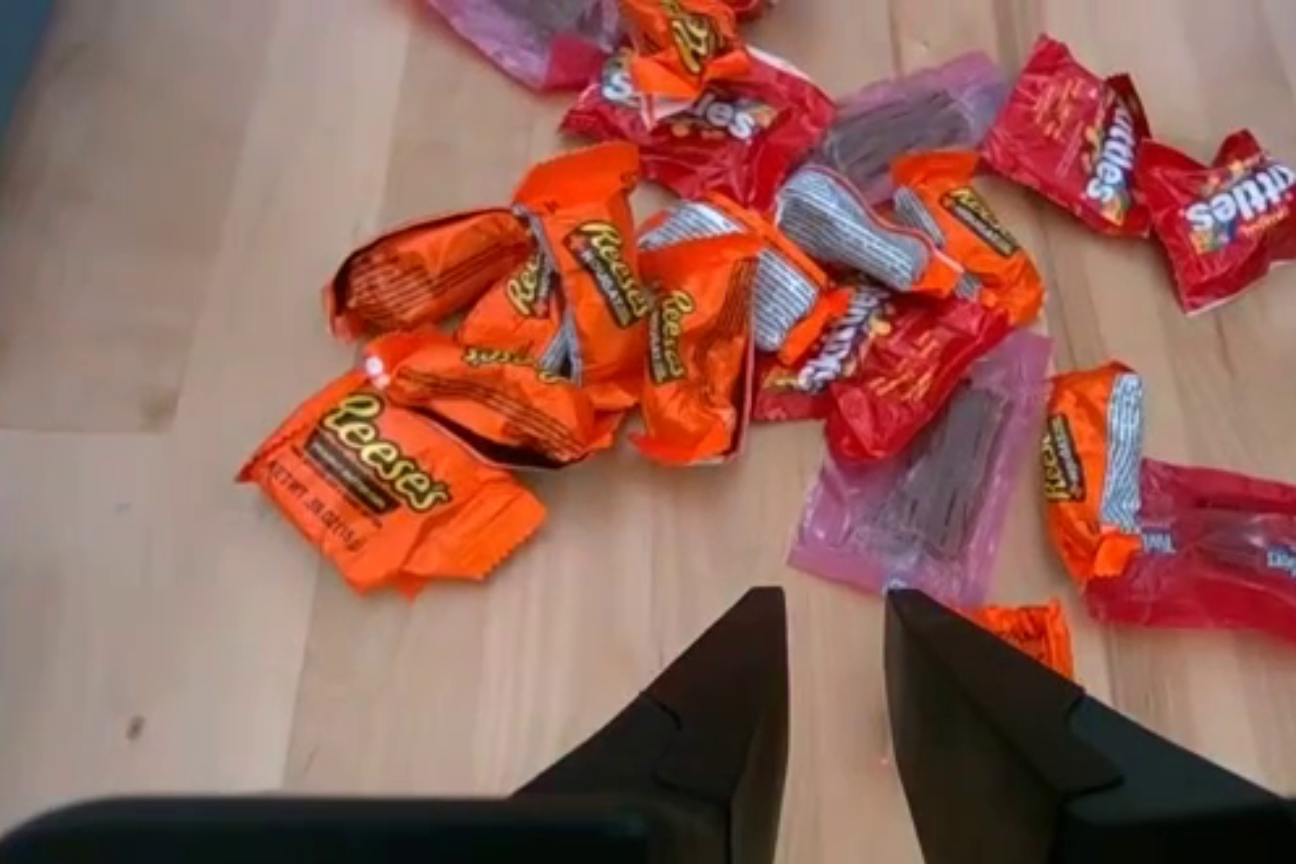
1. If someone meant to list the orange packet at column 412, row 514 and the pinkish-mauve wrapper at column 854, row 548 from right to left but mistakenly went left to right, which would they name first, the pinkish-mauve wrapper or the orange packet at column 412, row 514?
the orange packet
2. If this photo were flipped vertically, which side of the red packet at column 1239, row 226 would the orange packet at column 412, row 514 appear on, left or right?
left
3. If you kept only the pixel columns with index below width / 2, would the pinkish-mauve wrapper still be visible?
no
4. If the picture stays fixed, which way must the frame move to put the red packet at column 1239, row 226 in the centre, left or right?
right
